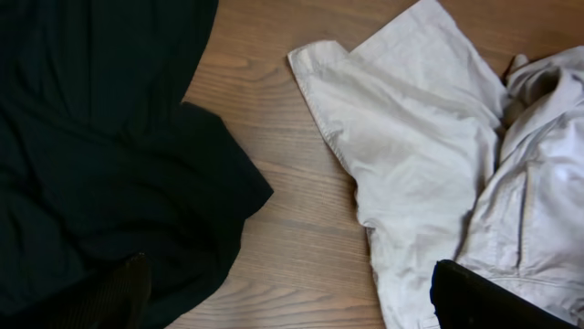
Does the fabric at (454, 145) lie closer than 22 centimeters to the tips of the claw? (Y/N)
N

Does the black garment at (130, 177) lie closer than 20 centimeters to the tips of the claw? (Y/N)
N

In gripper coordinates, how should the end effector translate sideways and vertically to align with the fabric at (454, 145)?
right 22.6 centimeters, down 8.5 centimeters

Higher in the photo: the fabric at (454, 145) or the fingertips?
the fabric at (454, 145)

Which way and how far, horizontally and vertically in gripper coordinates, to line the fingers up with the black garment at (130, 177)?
left 18.8 centimeters, down 9.1 centimeters

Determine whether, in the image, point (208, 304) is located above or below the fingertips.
below

